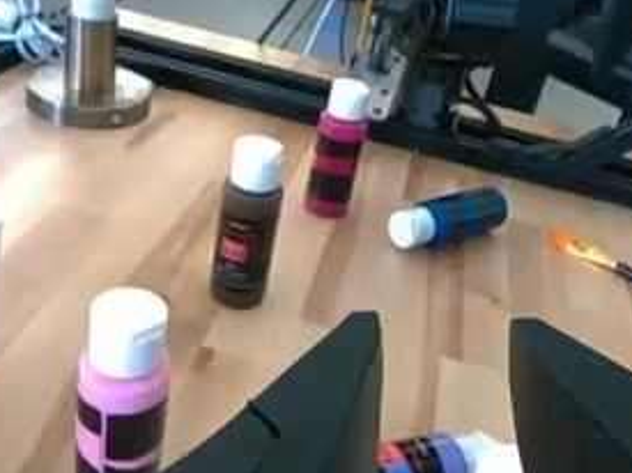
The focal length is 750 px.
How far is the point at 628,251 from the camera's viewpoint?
1.939ft

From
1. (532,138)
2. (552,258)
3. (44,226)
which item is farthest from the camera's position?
(532,138)

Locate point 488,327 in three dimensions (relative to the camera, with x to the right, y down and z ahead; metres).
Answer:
(0.111, 0.058, 0.471)

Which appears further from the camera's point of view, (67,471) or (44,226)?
(44,226)

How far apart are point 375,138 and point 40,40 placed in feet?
1.015

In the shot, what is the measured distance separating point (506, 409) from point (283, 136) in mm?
334

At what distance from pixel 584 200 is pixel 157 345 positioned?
49.1 cm

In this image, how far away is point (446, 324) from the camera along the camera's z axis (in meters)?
0.467

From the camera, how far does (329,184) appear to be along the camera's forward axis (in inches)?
21.16

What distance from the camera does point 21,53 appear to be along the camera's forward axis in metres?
0.672

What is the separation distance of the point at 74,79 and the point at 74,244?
19.5 cm

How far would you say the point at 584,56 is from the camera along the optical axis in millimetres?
876

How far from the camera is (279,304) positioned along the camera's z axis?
456 millimetres

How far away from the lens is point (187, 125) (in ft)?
2.101

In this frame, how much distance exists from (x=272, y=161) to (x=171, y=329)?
0.108 metres

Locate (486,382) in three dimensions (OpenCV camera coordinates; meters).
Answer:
(0.099, 0.084, 0.425)

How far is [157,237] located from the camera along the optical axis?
491 mm

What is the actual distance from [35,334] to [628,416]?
373 millimetres

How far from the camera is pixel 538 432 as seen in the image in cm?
9.0

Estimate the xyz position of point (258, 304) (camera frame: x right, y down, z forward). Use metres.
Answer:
(-0.033, 0.040, 0.451)

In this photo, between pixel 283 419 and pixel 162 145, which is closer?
pixel 283 419

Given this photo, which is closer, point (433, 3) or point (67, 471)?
point (67, 471)

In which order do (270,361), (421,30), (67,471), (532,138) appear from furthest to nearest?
(532,138) → (421,30) → (270,361) → (67,471)
